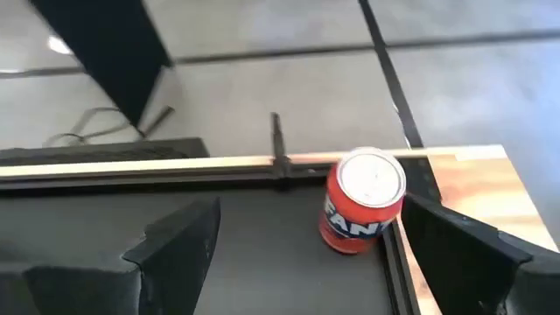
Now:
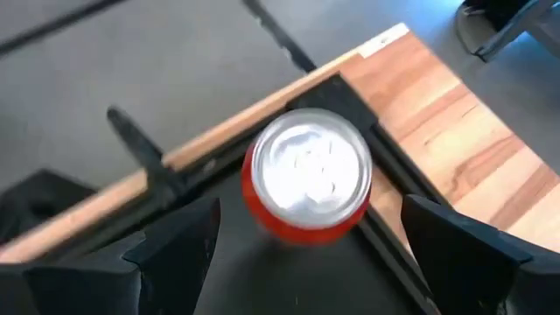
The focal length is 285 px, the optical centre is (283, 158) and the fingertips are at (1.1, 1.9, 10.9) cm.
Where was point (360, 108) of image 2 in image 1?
[430, 185]
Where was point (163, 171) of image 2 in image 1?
[282, 160]
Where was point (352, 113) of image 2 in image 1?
[422, 186]
